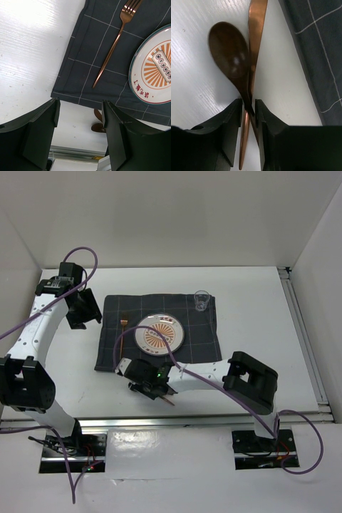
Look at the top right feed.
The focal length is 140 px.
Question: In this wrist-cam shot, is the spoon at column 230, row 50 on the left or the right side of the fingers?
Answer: The spoon at column 230, row 50? left.

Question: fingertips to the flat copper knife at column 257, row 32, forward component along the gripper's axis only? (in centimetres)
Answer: 3.2 cm forward.

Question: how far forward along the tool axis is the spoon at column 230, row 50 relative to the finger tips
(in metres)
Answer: Roughly 0.018 m.

